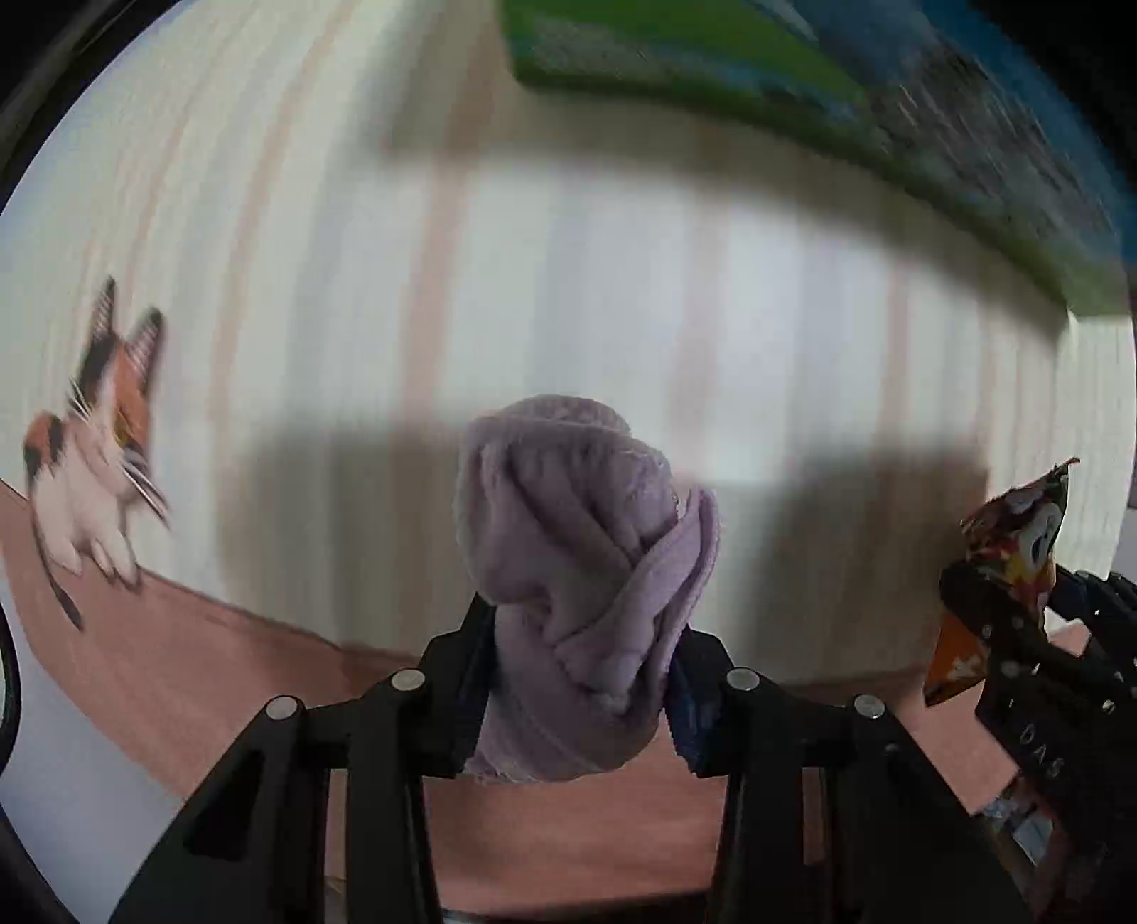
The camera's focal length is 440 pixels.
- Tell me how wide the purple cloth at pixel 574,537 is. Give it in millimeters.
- That'd be about 45 mm.
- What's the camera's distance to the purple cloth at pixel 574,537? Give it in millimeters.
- Its depth is about 80 mm.
